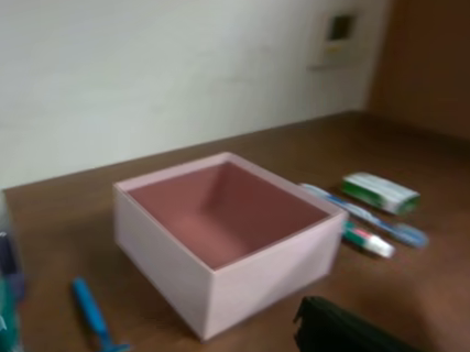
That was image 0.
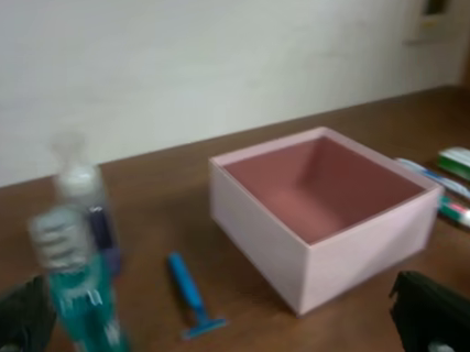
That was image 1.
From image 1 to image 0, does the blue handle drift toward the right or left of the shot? Left.
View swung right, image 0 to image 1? No.
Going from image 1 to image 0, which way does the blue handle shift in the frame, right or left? Left.
